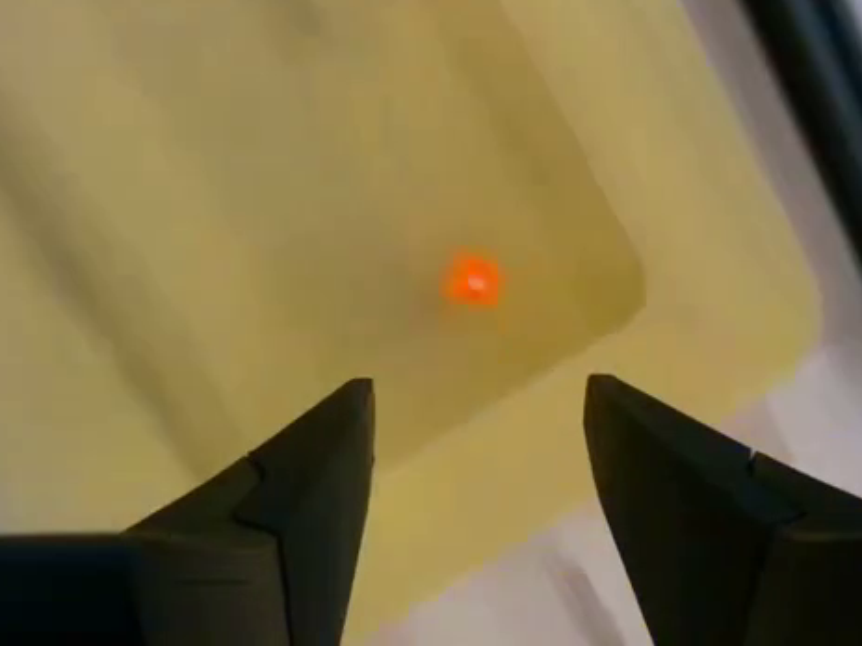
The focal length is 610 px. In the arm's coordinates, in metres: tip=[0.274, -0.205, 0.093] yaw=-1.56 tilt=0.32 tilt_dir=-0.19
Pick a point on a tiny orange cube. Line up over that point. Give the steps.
Tiny orange cube: pixel (472, 281)
Spot straight below the gripper: (446, 349)
Offset right in the image ≈ 0.009 m
Offset up in the image ≈ 0.025 m
Image right, in the arm's axes = (cos(yaw), sin(yaw)) = (cos(-1.56), sin(-1.56)) = (0.011, -1.000)
Image up, in the arm's axes = (-sin(yaw), cos(yaw)) = (1.000, 0.011)
Move = offset right × image right + offset up × image up = 0.009 × (0.011, -1.000) + 0.025 × (1.000, 0.011) = (0.025, -0.009) m
Target = tip + move = (0.274, -0.205) + (0.025, -0.009) = (0.299, -0.214) m
Length of the move = √(0.025² + (-0.009)²) = 0.027 m
Lined up to begin with (within 0.02 m)? 0.027 ≥ 0.02, so no
